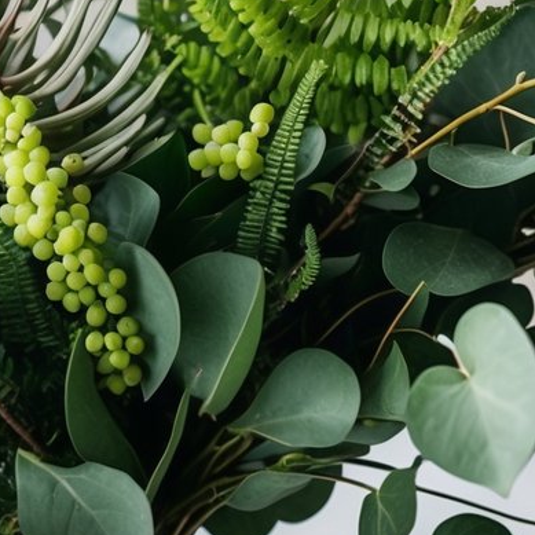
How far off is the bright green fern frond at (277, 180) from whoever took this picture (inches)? About 30.2 inches
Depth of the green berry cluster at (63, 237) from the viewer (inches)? About 29.1 inches
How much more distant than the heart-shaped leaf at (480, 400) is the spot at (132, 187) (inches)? About 4.7 inches
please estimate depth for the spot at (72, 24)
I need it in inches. About 30.4 inches
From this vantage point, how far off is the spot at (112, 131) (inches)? About 30.7 inches
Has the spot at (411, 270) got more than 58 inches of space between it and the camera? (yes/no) No
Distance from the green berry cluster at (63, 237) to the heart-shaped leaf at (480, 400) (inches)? About 6.1 inches
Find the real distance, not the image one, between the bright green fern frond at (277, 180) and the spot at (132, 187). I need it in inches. About 2.0 inches
